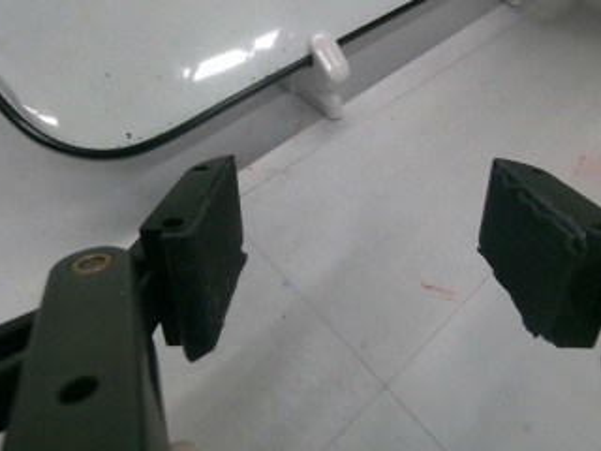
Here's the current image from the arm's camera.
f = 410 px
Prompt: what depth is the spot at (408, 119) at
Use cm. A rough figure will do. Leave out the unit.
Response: 20

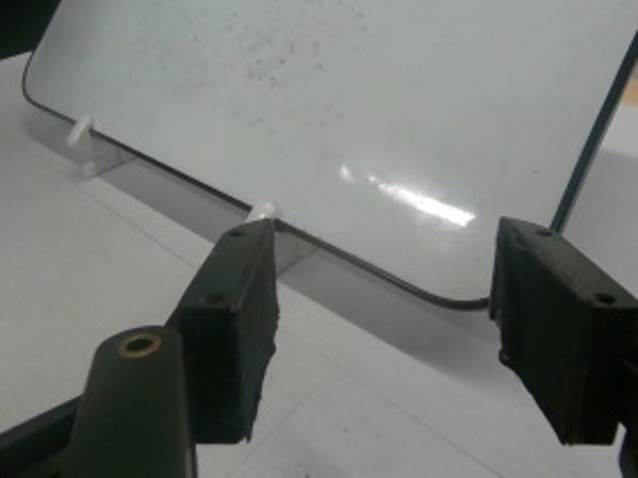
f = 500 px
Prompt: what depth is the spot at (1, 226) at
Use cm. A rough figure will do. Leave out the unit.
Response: 30

